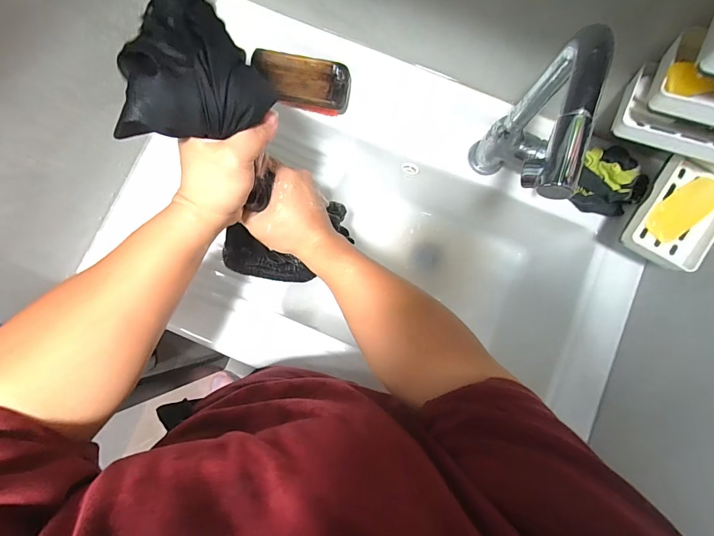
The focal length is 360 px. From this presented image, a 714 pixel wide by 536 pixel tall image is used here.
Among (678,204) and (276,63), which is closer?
(678,204)

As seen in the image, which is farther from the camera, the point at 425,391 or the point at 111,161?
the point at 111,161

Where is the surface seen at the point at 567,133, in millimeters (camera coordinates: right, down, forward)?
(146, -94, 254)

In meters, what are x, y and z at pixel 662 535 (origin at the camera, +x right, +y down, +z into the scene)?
(0.150, 0.131, 0.176)

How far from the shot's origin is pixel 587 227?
507 millimetres

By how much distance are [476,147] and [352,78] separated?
20.4 centimetres

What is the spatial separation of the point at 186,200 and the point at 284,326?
255 millimetres

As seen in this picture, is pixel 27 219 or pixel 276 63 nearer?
pixel 27 219

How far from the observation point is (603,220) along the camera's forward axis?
50.3cm

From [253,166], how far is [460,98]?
13.84 inches

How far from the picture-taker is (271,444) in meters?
0.21

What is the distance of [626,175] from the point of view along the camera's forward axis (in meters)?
0.46

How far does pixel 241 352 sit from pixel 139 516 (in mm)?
300

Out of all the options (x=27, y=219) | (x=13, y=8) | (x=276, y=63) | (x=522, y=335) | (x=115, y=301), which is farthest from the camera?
(x=522, y=335)

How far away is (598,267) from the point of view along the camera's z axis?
0.49m

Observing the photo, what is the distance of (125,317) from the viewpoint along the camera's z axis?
0.24 m

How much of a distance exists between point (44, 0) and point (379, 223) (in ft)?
1.57

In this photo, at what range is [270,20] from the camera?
0.51 m

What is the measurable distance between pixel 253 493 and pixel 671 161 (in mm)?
514

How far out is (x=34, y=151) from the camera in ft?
1.14

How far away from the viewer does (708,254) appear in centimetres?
38.4

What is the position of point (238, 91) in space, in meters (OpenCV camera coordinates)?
(-0.085, -0.125, 0.253)

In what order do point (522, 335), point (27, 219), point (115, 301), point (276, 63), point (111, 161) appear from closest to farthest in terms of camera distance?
point (115, 301)
point (27, 219)
point (111, 161)
point (276, 63)
point (522, 335)
